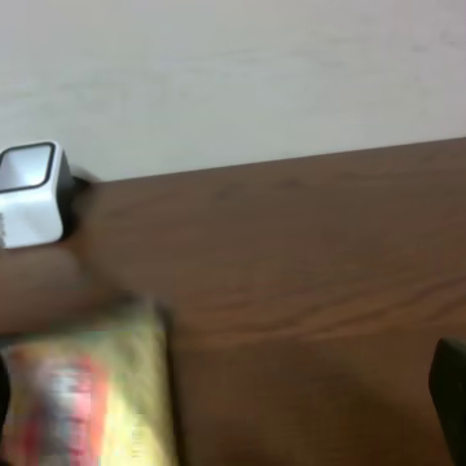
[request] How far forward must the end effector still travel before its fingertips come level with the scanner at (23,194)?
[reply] 0.367m
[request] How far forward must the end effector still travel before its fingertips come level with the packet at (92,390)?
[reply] 0.109m
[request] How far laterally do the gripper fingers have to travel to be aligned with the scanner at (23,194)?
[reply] left by 0.211m
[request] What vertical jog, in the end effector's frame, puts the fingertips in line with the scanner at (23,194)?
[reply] down by 0.085m
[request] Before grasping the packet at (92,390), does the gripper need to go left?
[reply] yes
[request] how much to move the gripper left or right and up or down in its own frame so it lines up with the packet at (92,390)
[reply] left by 0.069m; down by 0.112m
